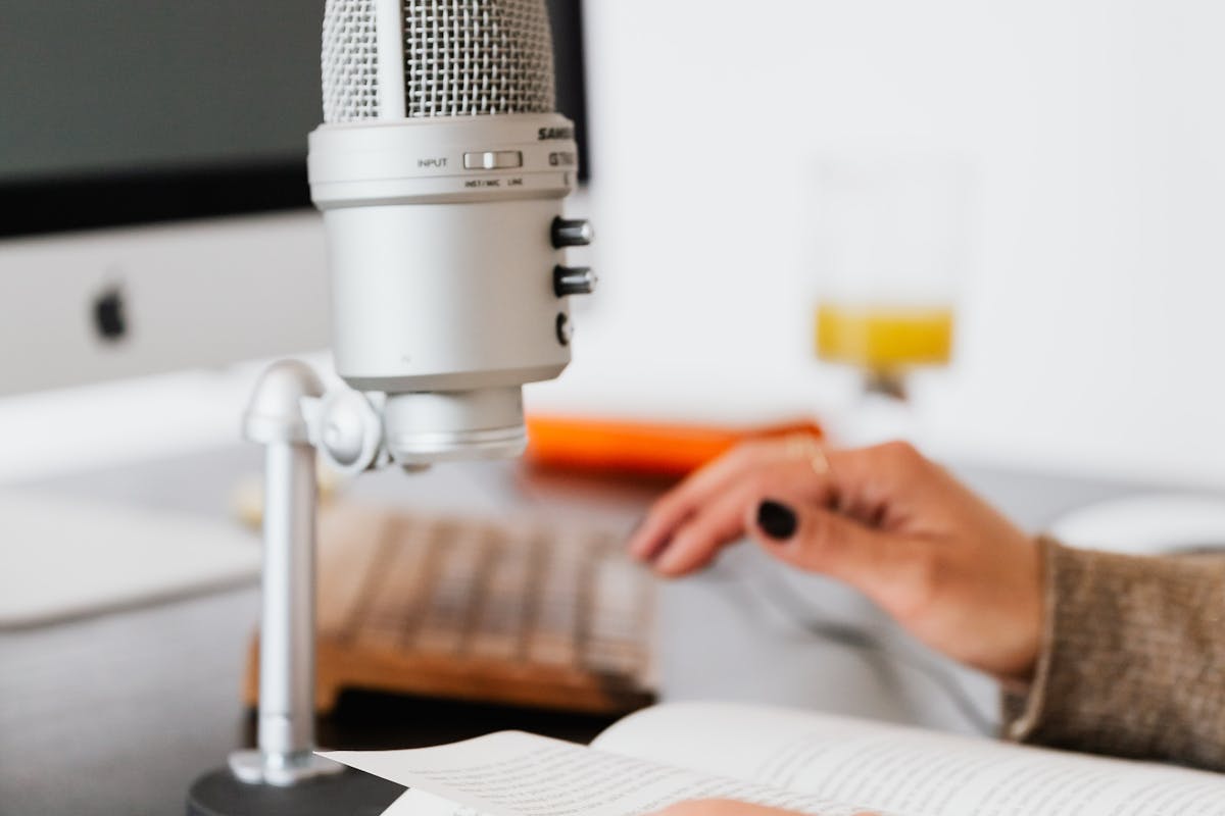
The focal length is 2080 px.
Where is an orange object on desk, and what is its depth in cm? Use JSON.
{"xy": [639, 443], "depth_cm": 111.8}
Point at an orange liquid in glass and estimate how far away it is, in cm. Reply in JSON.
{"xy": [884, 336], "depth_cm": 118.9}
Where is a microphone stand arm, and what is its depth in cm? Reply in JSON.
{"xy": [292, 556], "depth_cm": 62.8}
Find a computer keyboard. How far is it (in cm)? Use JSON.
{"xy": [478, 611], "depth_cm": 75.7}
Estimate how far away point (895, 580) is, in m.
0.729
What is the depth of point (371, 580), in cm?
76.1
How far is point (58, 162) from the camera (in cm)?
80.3
